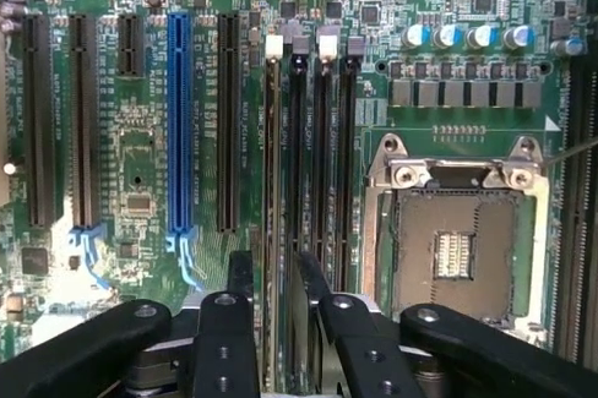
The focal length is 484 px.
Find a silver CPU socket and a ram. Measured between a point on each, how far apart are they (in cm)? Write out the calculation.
Silver CPU socket: at (455, 238), depth ~ 20.2 cm
Ram: at (275, 189), depth ~ 20.3 cm
Offset in the image plane ~ 7.9 cm
Depth offset = 20.3 - 20.2 = 0.1 cm
Straight-line distance = sqrt(offset in the image plane**2 + depth offset**2) = sqrt(7.9**2 + 0.1**2) = 7.9 cm
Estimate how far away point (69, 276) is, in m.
0.213
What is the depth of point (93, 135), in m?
0.202
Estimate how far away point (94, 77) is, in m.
0.202
